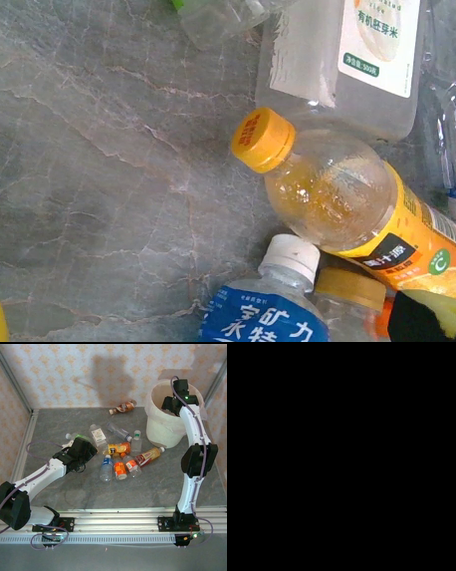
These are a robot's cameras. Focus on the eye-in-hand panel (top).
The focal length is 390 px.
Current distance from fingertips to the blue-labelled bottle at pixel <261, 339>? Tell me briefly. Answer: 4 inches.
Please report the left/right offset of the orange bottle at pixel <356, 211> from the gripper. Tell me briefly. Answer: Approximately 3 inches right.
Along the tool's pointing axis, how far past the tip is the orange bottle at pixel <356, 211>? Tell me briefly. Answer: 4 inches in the pointing direction.
